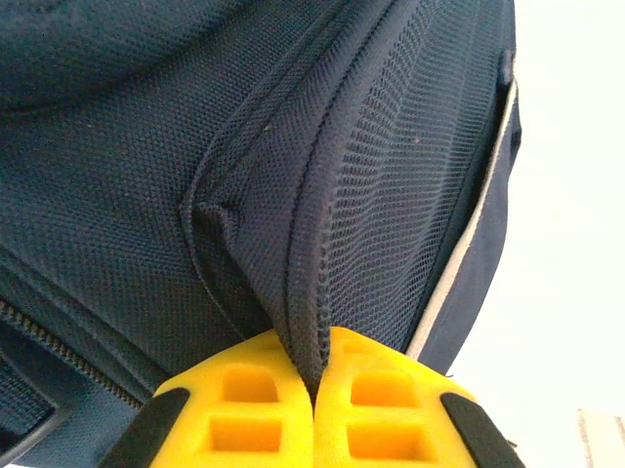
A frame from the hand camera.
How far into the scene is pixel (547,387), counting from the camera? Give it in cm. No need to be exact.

about 58 centimeters

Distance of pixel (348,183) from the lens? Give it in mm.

about 76 millimeters

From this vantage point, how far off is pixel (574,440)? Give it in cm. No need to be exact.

about 55 centimeters

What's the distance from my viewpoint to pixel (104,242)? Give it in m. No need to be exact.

about 0.08 meters

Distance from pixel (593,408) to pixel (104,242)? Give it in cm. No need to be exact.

about 69 centimeters

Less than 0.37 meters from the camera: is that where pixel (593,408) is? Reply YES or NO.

NO

